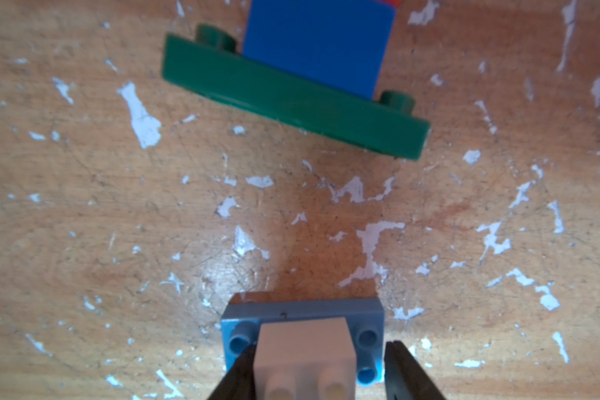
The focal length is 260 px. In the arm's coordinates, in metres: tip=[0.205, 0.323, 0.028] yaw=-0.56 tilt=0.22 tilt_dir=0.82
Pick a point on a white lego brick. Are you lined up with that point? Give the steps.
White lego brick: pixel (305, 360)
Where the gripper would land: (325, 356)
Gap right in the image ≈ -0.007 m
Gap up in the image ≈ 0.013 m
Image right, in the arm's axes = (cos(yaw), sin(yaw)) = (cos(-0.56), sin(-0.56)) = (0.847, -0.531)
Image up, in the arm's axes = (-sin(yaw), cos(yaw)) = (0.531, 0.847)
Move = gap right × image right + gap up × image up = -0.007 × (0.847, -0.531) + 0.013 × (0.531, 0.847) = (0.001, 0.015) m
Goal = tip + move = (0.205, 0.323) + (0.001, 0.015) = (0.206, 0.338) m
Distance to move = √(0.001² + 0.015²) = 0.015 m
Lined up (within 0.02 m)? 0.015 < 0.02, so yes
